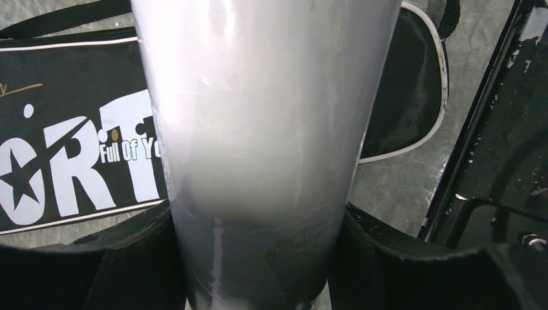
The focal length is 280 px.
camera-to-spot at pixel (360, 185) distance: 213 mm
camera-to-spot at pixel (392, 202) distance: 206 mm
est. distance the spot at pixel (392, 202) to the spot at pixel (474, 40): 121 mm
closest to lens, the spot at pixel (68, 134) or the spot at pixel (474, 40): the spot at pixel (474, 40)
